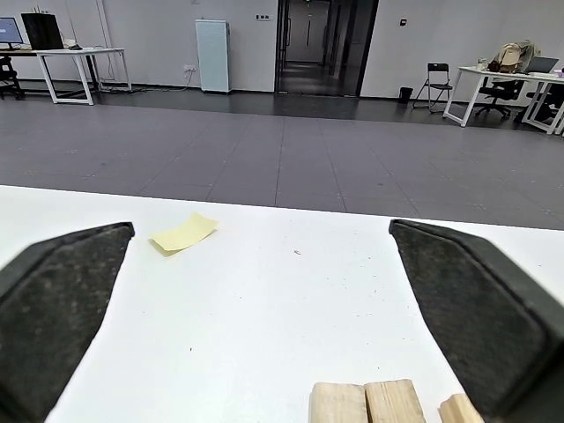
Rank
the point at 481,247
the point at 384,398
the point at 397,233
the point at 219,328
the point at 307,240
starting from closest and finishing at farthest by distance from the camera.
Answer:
the point at 481,247
the point at 397,233
the point at 384,398
the point at 219,328
the point at 307,240

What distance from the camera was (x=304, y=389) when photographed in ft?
0.715

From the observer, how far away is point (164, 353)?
9.35 inches

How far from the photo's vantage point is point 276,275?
0.326 metres

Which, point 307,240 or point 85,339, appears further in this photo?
point 307,240

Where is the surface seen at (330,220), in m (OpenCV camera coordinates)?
(0.085, 0.000, 0.433)

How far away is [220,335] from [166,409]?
0.227 feet

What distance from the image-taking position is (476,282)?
6.0cm

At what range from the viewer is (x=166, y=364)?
0.229 meters

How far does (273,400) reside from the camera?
0.210 metres

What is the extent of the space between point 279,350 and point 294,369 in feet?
0.071

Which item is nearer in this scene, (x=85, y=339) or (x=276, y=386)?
(x=85, y=339)

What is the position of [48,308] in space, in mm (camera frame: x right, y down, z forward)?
(-52, 20, 60)

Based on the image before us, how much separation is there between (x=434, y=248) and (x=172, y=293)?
0.927ft

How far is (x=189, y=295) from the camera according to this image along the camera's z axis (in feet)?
0.962

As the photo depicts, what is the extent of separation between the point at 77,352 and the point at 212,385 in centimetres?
17.8

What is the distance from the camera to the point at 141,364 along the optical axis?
0.228 meters

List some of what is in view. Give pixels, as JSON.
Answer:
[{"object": "yellow note", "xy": [182, 233]}]
